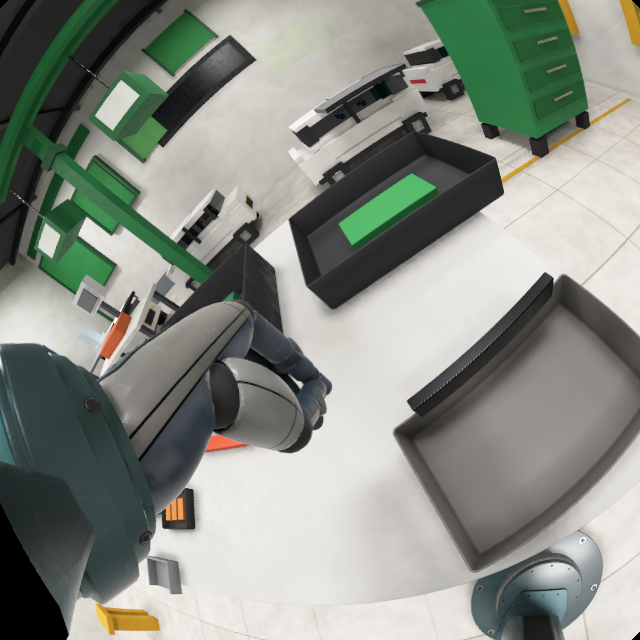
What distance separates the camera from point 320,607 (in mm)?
796

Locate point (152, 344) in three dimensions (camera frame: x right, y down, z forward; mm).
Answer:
(-52, 8, 72)

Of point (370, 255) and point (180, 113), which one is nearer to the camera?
point (370, 255)

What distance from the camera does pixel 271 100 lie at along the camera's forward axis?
3.412 m

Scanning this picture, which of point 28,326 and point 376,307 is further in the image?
point 28,326

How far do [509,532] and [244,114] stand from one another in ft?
17.011

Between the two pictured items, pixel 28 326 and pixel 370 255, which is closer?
pixel 370 255

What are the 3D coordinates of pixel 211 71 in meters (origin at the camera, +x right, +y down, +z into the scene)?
(-1.747, -4.002, 2.766)

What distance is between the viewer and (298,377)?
0.164 m

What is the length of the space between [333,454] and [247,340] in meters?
0.357

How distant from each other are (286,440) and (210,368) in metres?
0.043

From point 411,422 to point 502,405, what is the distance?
0.126 meters

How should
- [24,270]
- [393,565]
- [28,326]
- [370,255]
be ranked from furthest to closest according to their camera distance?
[24,270] > [28,326] > [370,255] > [393,565]

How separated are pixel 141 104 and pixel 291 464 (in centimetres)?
298.5

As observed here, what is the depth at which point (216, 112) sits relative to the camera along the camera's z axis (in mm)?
3343

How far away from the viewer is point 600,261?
0.818m

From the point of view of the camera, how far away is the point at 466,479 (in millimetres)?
259

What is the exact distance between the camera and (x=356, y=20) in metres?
2.463

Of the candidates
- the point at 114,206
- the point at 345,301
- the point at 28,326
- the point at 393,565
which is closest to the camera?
the point at 393,565

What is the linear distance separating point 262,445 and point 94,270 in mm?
6913

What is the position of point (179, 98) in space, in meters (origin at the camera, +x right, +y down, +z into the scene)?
(-2.319, -3.655, 2.945)

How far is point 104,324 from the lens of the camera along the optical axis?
211.51 inches

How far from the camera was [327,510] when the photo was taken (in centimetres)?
34.4
